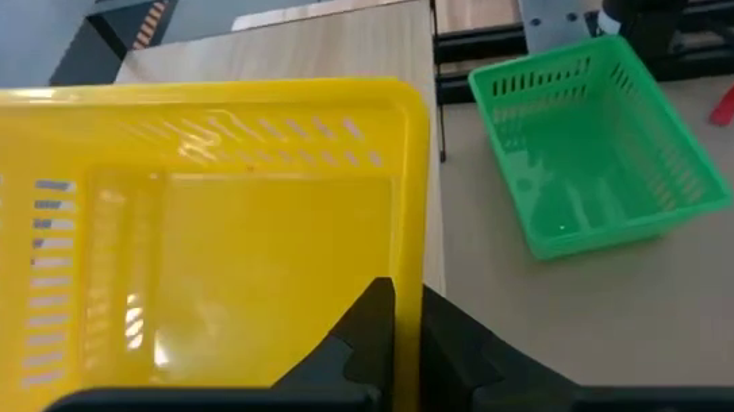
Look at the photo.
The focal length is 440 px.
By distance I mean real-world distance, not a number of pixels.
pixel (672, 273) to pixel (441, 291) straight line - 0.203 m.
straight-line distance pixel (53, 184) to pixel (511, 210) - 0.276 m.
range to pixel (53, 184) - 0.144 m.
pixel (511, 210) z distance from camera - 0.322 m.
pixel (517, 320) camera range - 0.280 m.
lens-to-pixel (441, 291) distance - 0.158 m.
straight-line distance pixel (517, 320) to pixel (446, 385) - 0.234 m.
